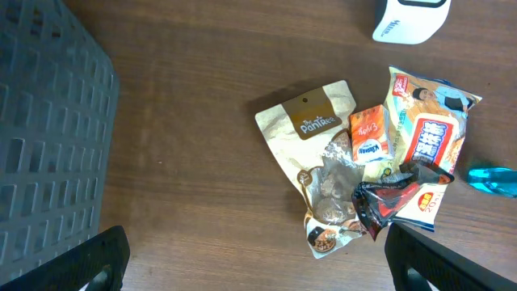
sideways move to the small orange packet ... 6 inches right.
the dark grey basket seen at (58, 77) left/right from fingers ... 8 inches left.
the dark grey basket distance along gripper axis ... 7 inches.
